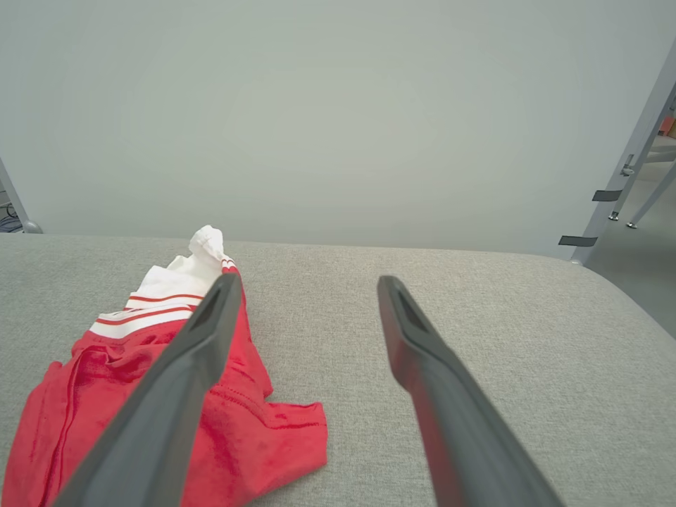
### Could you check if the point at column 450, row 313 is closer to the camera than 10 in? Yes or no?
No

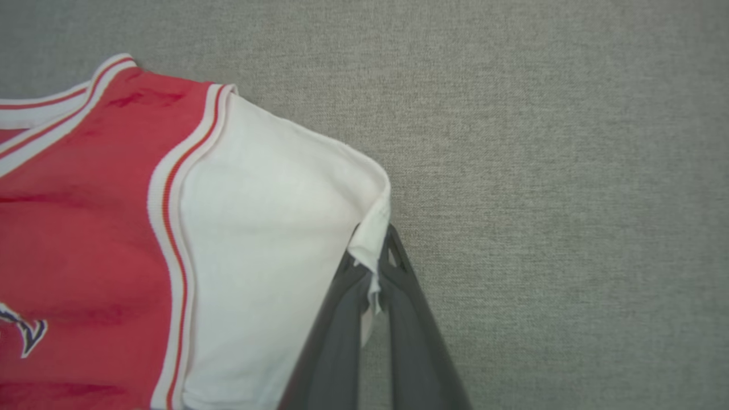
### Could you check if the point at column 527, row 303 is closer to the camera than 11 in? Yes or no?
Yes

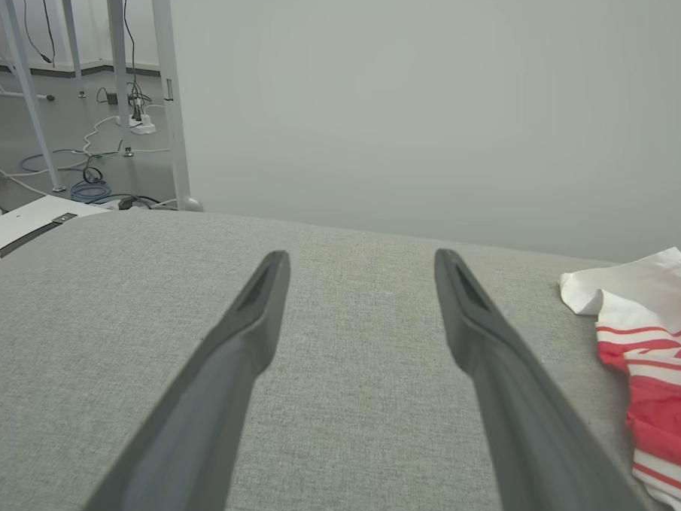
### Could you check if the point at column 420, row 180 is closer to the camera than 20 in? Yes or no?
No

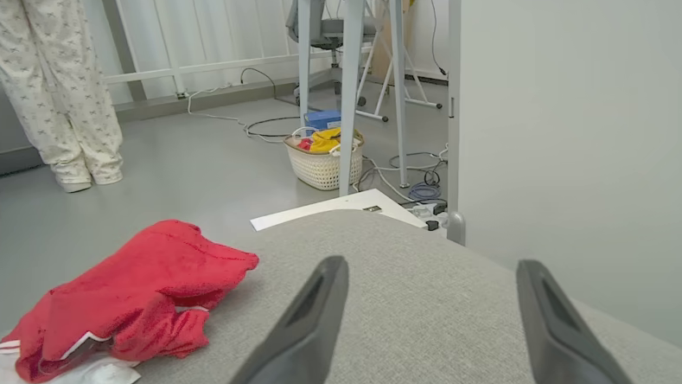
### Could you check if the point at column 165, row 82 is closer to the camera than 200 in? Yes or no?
Yes

